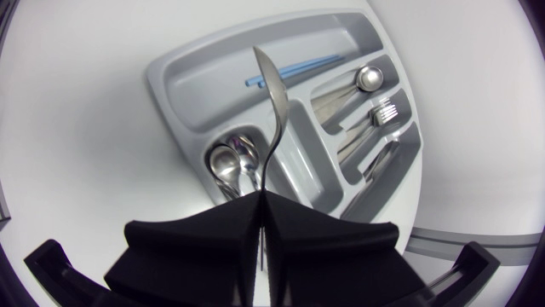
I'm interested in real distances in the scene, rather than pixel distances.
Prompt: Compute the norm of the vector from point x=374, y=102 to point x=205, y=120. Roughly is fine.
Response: Close to 25 centimeters.

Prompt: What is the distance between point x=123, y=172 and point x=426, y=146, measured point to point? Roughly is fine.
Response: About 72 centimeters, straight-line.

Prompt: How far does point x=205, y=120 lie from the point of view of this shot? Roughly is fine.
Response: Around 19 centimeters.

